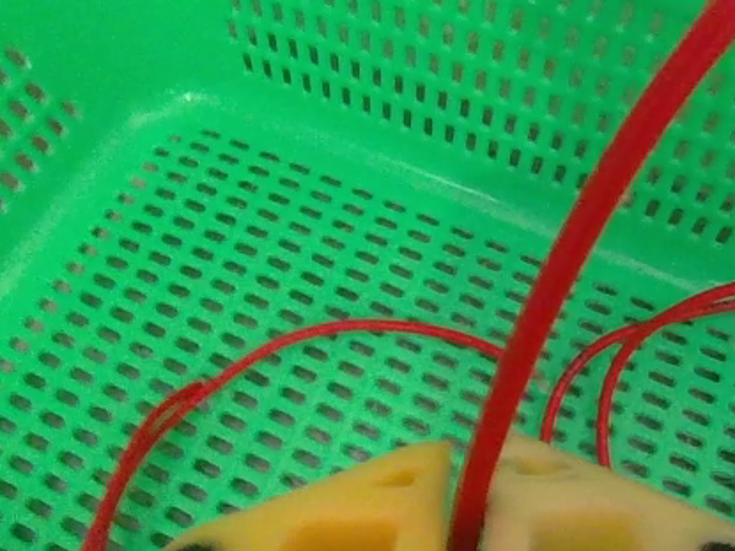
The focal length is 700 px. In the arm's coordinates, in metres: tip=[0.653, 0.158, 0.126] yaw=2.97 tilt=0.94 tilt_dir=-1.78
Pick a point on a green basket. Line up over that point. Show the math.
Green basket: at (257, 66)
Spot straight below the gripper: (464, 468)
Error right in the image ≈ -0.063 m
Error up in the image ≈ 0.133 m
Image right, in the arm's axes = (cos(yaw), sin(yaw)) = (cos(2.97), sin(2.97)) = (-0.985, 0.171)
Image up, in the arm's axes = (-sin(yaw), cos(yaw)) = (-0.171, -0.985)
Move = error right * image right + error up * image up = -0.063 * (-0.985, 0.171) + 0.133 * (-0.171, -0.985) = (0.039, -0.142) m
Target = tip + move = (0.653, 0.158) + (0.039, -0.142) = (0.692, 0.016) m
Length of the move = sqrt(0.039^2 + (-0.142)^2) = 0.147 m
Lined up already (within 0.02 m)? 0.147 >= 0.02, so no
